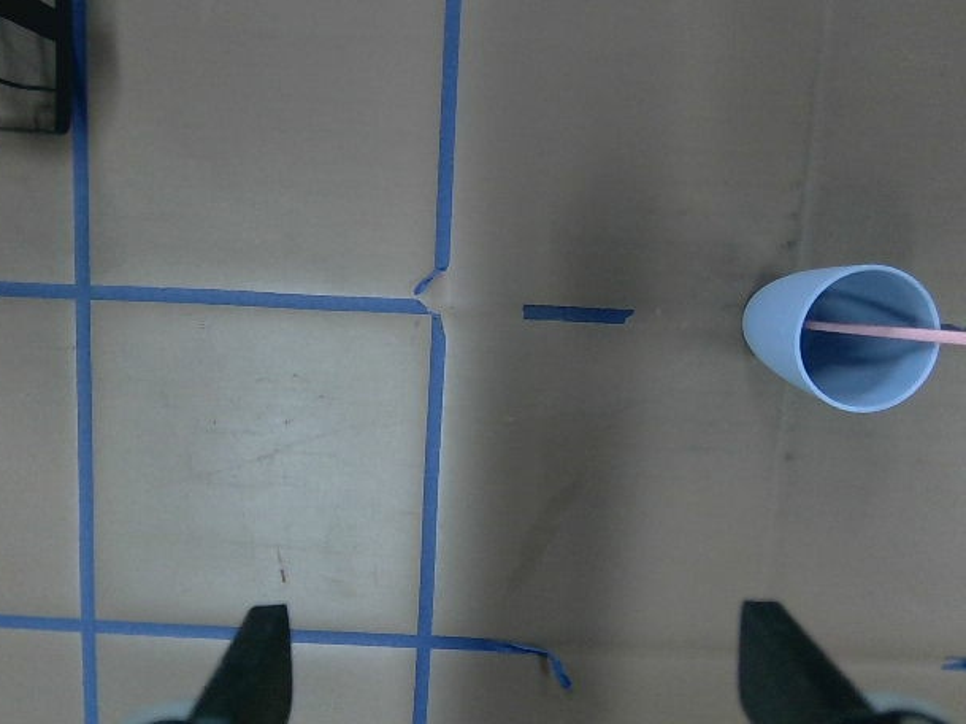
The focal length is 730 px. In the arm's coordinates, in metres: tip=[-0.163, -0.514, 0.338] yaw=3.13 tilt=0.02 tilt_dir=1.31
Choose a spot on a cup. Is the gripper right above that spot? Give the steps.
Cup: at (778, 329)
Going straight down, the gripper lands at: (483, 366)
Error right in the picture ≈ 0.170 m
Error up in the picture ≈ 0.031 m
Picture right, in the arm's axes = (cos(yaw), sin(yaw)) = (cos(3.13), sin(3.13)) = (-1.000, 0.012)
Picture up, in the arm's axes = (-sin(yaw), cos(yaw)) = (-0.012, -1.000)
Move = error right × picture right + error up × picture up = 0.170 × (-1.000, 0.012) + 0.031 × (-0.012, -1.000) = (-0.170, -0.029) m
Goal = tip + move = (-0.163, -0.514) + (-0.170, -0.029) = (-0.333, -0.543) m
Distance to move = √((-0.170)² + (-0.029)²) = 0.172 m
Lined up (within 0.02 m)? 0.172 ≥ 0.02, so no
